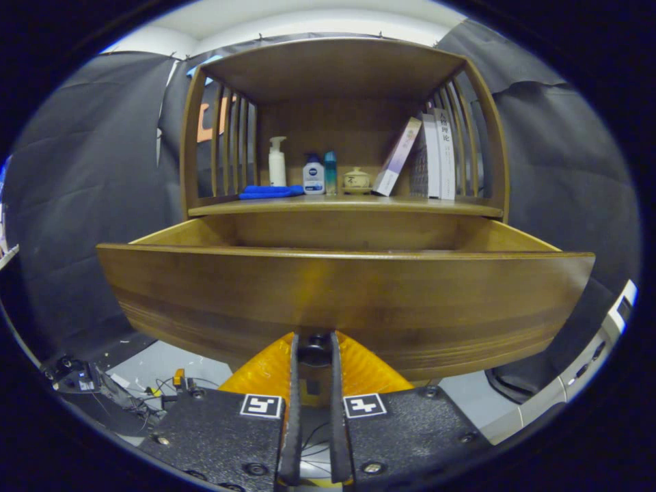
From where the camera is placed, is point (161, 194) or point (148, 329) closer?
point (148, 329)

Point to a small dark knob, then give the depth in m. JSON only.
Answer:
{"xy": [314, 354], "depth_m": 0.120}

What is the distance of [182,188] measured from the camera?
1.054 feet

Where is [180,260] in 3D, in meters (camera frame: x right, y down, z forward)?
(-0.112, 0.012, 0.141)

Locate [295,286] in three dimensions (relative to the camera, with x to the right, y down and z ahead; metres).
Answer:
(-0.020, 0.030, 0.136)

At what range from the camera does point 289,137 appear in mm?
600

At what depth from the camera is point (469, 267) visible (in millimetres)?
121

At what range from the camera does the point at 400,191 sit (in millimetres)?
598

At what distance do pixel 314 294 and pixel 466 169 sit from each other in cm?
45.5

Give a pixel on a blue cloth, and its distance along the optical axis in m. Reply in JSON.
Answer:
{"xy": [270, 192], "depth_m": 0.517}

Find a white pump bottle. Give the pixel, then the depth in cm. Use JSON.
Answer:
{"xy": [277, 161], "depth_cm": 55.9}

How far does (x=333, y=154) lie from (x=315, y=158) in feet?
0.178

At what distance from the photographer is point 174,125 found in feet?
2.631

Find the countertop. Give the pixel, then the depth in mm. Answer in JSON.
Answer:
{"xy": [346, 203], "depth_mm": 310}

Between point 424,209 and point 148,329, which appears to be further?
point 424,209

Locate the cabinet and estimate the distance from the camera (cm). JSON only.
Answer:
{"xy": [346, 123], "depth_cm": 56.8}

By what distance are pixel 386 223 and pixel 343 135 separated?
1.279 feet

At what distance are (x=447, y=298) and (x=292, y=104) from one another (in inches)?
28.86

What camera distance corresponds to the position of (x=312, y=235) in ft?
1.363

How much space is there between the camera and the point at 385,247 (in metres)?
0.409

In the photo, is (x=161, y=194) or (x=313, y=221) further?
(x=161, y=194)

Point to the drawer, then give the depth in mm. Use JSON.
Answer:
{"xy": [346, 301], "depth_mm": 136}

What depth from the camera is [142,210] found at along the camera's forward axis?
780 mm
